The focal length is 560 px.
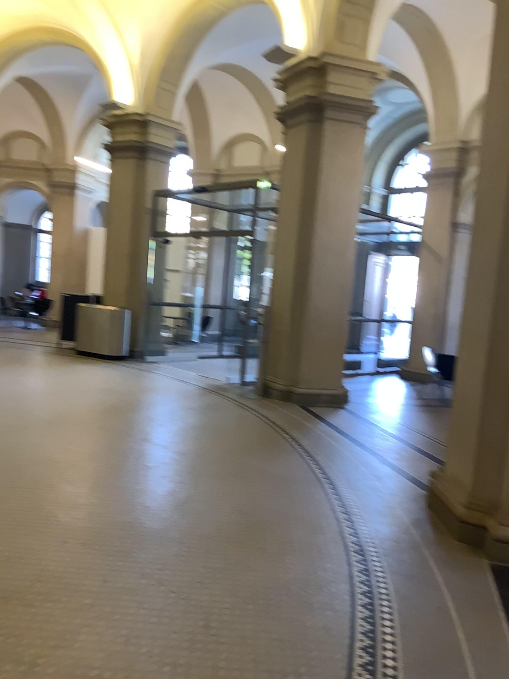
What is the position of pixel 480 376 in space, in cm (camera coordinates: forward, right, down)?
(362, 145, 29)

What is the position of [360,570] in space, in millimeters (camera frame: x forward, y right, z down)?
(3184, 605, 1346)

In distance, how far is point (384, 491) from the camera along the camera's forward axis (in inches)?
175

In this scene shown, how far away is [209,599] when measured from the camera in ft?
9.04

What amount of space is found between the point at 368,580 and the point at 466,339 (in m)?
1.67

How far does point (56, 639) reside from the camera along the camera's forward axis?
7.78 feet

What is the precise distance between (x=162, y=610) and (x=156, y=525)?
92 centimetres

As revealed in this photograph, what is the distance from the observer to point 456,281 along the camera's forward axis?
4.09m

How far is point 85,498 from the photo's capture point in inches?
152

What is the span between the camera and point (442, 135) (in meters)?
4.21

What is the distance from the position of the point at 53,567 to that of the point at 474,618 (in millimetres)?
2154

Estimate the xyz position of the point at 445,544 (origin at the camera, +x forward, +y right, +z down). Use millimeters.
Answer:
(3602, 1227, 1353)

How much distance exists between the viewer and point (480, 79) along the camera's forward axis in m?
3.98

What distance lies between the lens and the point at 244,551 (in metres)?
3.27

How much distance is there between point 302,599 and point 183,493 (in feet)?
4.90

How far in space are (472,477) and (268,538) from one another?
4.70 ft

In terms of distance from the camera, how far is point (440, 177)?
4.29 m
